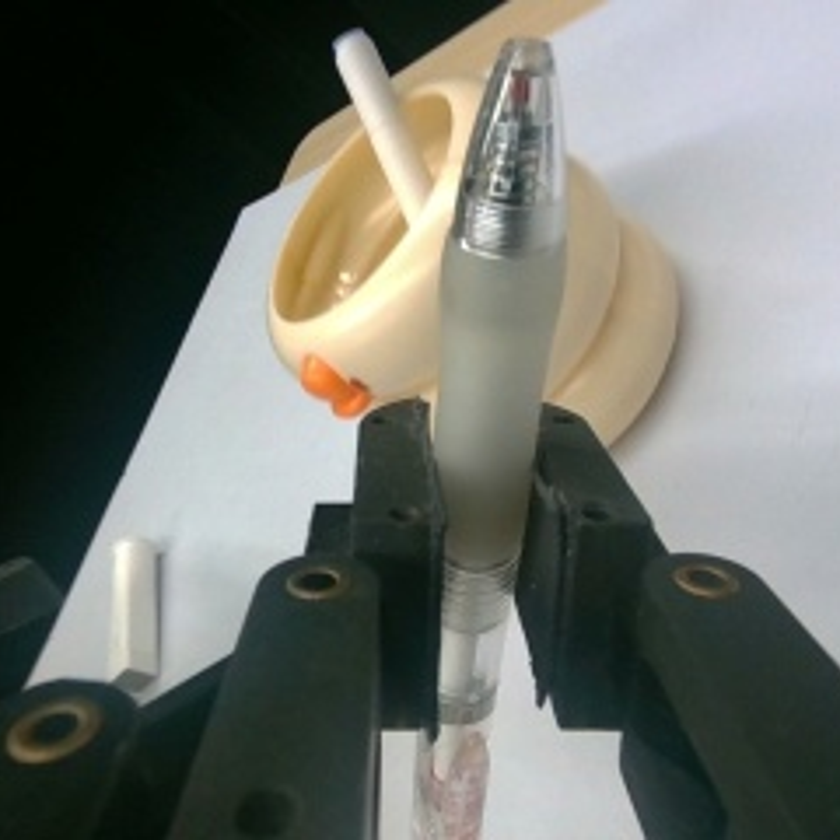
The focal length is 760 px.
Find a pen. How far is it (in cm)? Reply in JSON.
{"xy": [505, 243], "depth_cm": 7.3}
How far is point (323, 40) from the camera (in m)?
1.466
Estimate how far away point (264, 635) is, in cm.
6.4
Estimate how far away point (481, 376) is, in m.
0.082
